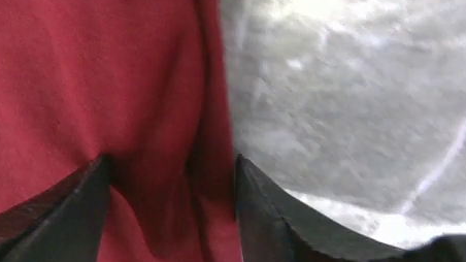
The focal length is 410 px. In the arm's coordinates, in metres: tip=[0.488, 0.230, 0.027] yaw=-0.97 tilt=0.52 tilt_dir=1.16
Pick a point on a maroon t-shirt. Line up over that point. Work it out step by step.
Maroon t-shirt: at (33, 30)
Where the gripper would land: (170, 166)
Offset right in the image ~ -0.045 m
Offset up in the image ~ 0.049 m
Image right, in the arm's axes = (cos(yaw), sin(yaw)) = (cos(-0.97), sin(-0.97)) = (0.565, -0.825)
Image up, in the arm's axes = (-sin(yaw), cos(yaw)) = (0.825, 0.565)
Move = offset right * image right + offset up * image up = -0.045 * (0.565, -0.825) + 0.049 * (0.825, 0.565) = (0.015, 0.065) m
Target = tip + move = (0.488, 0.230) + (0.015, 0.065) = (0.503, 0.295) m
Distance to move = sqrt(0.015**2 + 0.065**2) = 0.067 m
Lined up before the move (within 0.02 m)? 0.067 >= 0.02, so no
